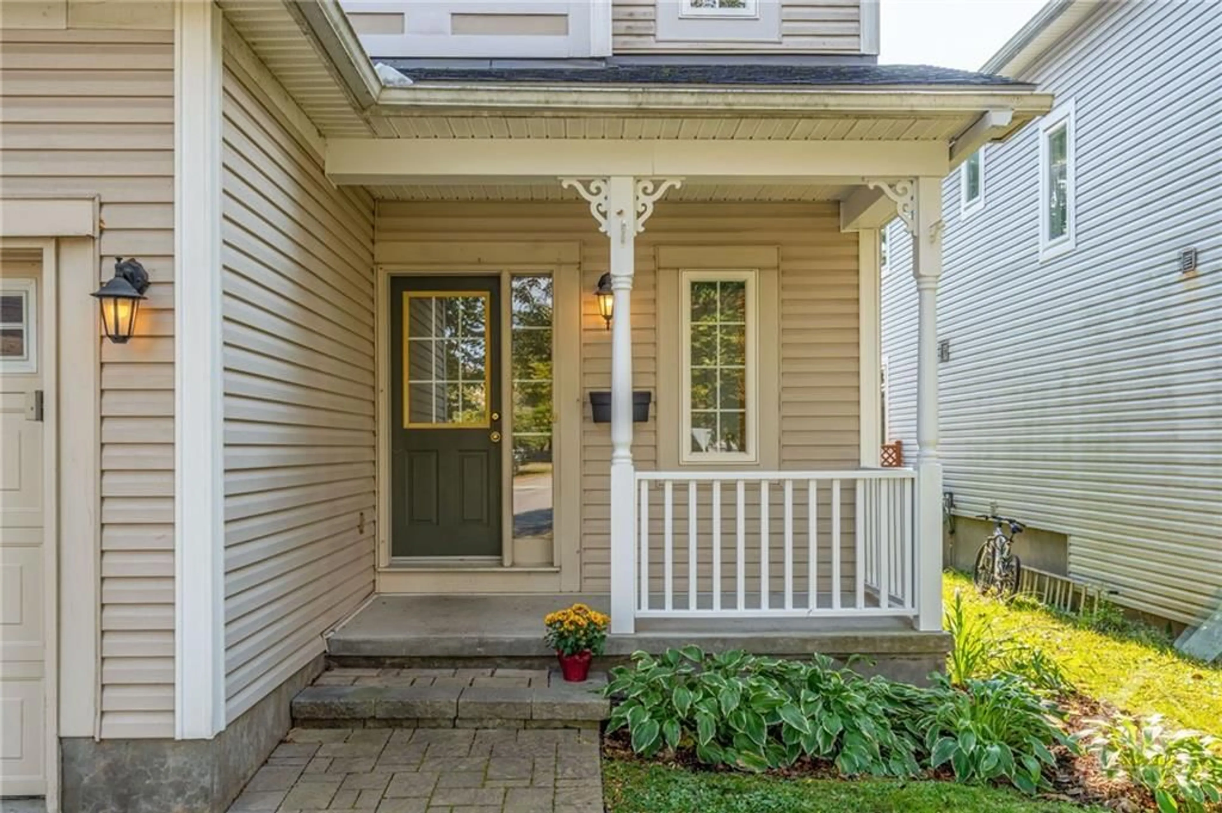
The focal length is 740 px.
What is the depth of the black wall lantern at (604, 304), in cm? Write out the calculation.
Opposite edges: (601, 274), (608, 330)
True span ≈ 37.0 cm
Span in the image = √((608 − 601)² + (330 − 274)²) = 56 px
Depth = focal length × true span ÷ span in the image = 740 × 37.0 ÷ 56 = 488.9 cm
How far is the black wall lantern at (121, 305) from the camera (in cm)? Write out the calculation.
Opposite edges: (133, 257), (106, 338)
True span ≈ 30.4 cm
Span in the image = √((133 − 106)² + (338 − 257)²) = 85 px
Depth = focal length × true span ÷ span in the image = 740 × 30.4 ÷ 85 = 264.7 cm
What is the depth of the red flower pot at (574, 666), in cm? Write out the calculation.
Opposite edges: (557, 657), (593, 657)
True span ≈ 18.3 cm
Span in the image = 593 − 557 = 36 px
Depth = focal length × true span ÷ span in the image = 740 × 18.3 ÷ 36 = 376.2 cm
